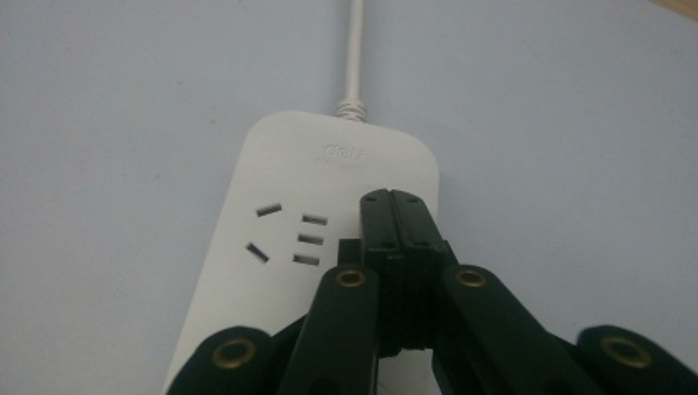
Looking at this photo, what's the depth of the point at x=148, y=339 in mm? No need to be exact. 119 millimetres
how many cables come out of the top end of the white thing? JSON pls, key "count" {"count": 1}
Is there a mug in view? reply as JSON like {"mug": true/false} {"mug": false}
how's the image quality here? dim and slightly soft
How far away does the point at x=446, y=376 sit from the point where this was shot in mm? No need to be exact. 69 millimetres
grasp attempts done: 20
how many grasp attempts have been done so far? 20 grasp attempts have been done.
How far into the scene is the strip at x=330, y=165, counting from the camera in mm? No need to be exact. 125 millimetres
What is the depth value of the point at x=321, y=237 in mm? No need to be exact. 113 millimetres
